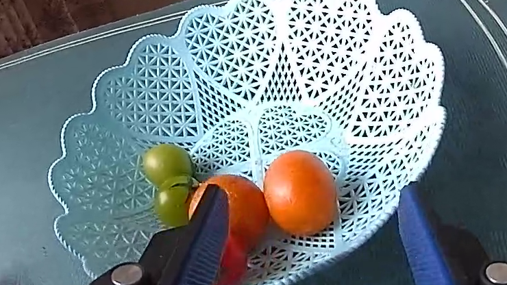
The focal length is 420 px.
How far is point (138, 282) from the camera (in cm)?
7.4
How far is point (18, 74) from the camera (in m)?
0.45
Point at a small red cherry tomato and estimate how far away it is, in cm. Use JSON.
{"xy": [236, 262], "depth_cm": 16.4}
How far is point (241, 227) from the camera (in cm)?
18.2
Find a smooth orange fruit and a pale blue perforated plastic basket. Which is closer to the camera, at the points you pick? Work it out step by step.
Smooth orange fruit: pixel (301, 188), depth ≈ 18.4 cm
Pale blue perforated plastic basket: pixel (258, 76), depth ≈ 29.3 cm
Depths: 18.4 < 29.3
Closer to the camera: smooth orange fruit
